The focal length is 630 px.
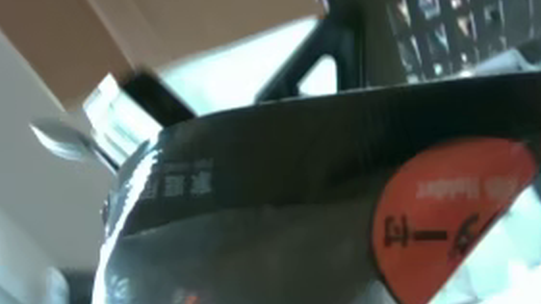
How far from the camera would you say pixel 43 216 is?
9.179ft

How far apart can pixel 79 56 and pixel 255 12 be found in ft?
0.872

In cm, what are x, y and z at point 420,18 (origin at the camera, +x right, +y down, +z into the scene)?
(10.9, -9.7, 45.0)

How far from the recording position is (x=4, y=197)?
8.895ft

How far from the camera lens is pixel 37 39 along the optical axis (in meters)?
0.895

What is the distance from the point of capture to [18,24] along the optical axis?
876 millimetres

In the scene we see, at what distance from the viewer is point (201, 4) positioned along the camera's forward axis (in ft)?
2.979

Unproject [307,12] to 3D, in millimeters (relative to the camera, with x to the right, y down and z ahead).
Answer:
(56, -211, 940)

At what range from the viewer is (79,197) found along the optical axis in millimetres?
2785

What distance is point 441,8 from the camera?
44.8 cm

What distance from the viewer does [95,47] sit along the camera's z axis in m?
0.918

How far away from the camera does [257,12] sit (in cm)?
93.0

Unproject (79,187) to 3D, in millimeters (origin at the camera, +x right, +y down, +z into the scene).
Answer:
(-831, 155, 2753)
